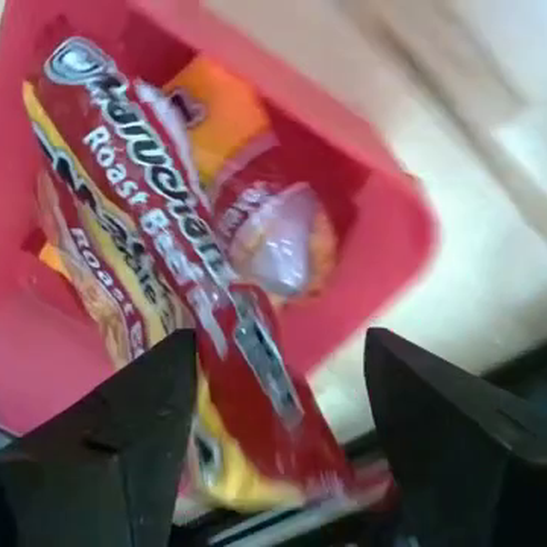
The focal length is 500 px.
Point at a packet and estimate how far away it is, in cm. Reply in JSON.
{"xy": [134, 240], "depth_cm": 12.5}
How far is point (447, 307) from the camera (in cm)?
21.9
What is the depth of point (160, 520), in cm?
7.7
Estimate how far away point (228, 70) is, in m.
0.151
